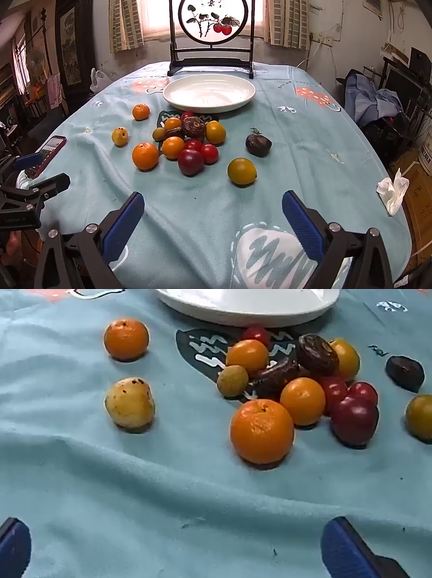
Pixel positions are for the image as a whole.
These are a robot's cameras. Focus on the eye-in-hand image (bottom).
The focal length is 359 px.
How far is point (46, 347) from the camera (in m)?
0.370
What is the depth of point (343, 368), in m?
0.303
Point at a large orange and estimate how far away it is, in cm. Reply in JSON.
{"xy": [262, 433], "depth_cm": 23.4}
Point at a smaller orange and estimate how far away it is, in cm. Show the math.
Pixel: (302, 402)
Endpoints: (291, 380), (318, 421)
Size in the image = √((318 − 291)² + (421 − 380)²) = 49 px
True size ≈ 3.8 cm
Distance from the camera = focal length × true size ÷ size in the image = 359 × 3.8 ÷ 49 = 27.8 cm
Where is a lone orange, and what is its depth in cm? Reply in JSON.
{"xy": [126, 339], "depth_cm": 33.9}
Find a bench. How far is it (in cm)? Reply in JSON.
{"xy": [152, 549], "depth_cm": 20.0}
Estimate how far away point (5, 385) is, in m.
0.325
